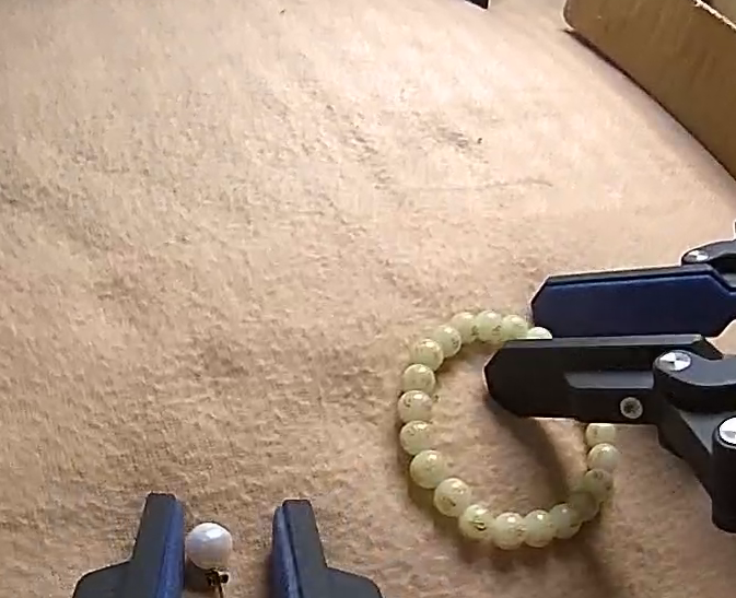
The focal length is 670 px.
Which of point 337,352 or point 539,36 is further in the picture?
point 539,36

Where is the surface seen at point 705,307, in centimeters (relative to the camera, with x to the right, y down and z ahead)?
(8.7, 0.1, 15.6)

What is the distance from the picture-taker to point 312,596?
3.48 inches

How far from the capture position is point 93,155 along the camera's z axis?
0.173m

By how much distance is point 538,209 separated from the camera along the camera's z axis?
0.216 metres

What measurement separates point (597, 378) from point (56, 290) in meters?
0.121

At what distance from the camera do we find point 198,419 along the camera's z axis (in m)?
0.131

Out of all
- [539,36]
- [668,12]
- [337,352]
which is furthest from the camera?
[539,36]

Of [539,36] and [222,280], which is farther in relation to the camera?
[539,36]

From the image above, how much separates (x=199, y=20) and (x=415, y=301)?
5.79 inches

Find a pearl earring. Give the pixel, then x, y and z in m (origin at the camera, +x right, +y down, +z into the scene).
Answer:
[207, 547], at (-0.027, 0.044, 0.111)

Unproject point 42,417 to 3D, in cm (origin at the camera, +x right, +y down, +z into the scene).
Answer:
(-6.4, 2.3, 12.0)

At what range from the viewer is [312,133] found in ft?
0.675

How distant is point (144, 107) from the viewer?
19.3cm

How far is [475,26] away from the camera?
310mm

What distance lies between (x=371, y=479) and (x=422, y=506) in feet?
0.040

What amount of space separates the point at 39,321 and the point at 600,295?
5.39 inches

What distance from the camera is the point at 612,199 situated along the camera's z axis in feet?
0.778
